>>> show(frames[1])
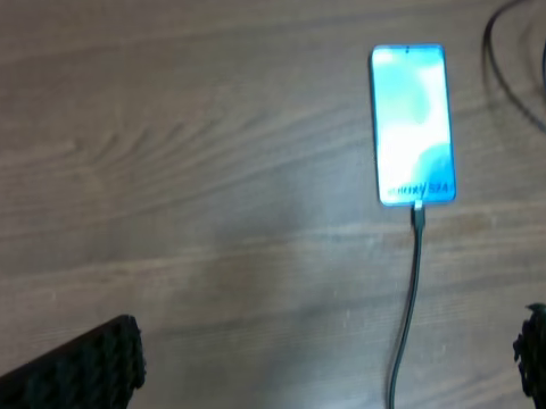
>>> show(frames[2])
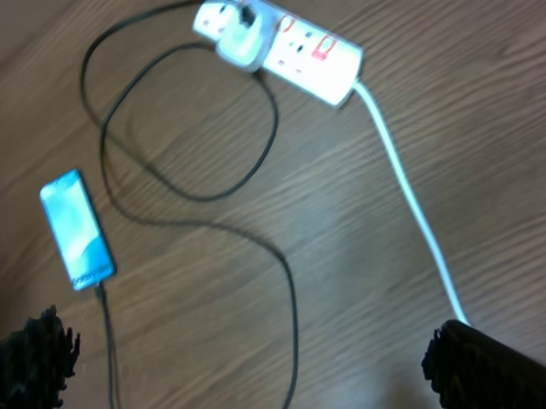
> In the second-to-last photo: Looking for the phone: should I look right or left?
right
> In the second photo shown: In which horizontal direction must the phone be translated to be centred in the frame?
right
